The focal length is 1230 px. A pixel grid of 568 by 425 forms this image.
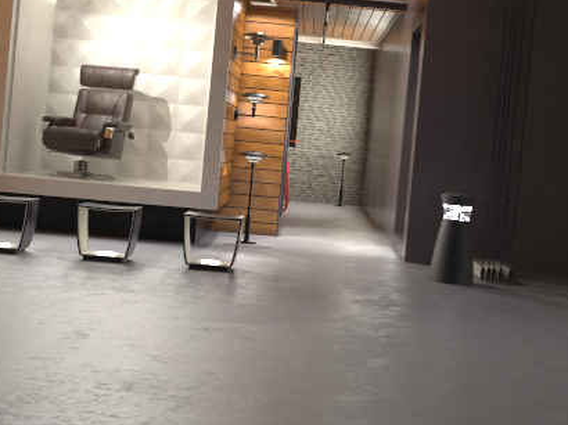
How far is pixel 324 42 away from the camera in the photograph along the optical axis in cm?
1842

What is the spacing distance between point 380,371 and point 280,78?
7219mm

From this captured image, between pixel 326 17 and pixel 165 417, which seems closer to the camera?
pixel 165 417

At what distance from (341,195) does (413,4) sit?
24.0 ft

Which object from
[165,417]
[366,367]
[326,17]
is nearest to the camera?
[165,417]

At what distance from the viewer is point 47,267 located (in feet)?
27.3

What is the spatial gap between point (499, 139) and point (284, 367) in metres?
4.72

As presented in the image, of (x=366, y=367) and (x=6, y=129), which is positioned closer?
(x=366, y=367)

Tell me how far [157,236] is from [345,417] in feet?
21.5

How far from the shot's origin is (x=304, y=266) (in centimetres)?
974

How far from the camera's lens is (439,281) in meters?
9.36

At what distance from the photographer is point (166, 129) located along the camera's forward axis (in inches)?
486

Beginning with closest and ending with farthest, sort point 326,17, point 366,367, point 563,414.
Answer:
point 563,414 < point 366,367 < point 326,17

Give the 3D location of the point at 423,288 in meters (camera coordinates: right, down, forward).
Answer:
(1.01, 0.55, 8.87)

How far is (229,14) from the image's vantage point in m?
10.6

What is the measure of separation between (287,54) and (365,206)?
6930 millimetres

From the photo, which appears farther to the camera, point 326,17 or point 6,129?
point 326,17

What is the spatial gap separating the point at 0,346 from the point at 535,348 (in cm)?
278

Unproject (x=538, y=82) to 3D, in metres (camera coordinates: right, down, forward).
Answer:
(2.26, -1.15, 10.72)

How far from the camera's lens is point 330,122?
20.2 meters

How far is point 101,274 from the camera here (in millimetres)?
8171

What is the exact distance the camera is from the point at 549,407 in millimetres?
4963

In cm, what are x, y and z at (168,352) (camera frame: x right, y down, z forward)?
(-51, 62, 556)
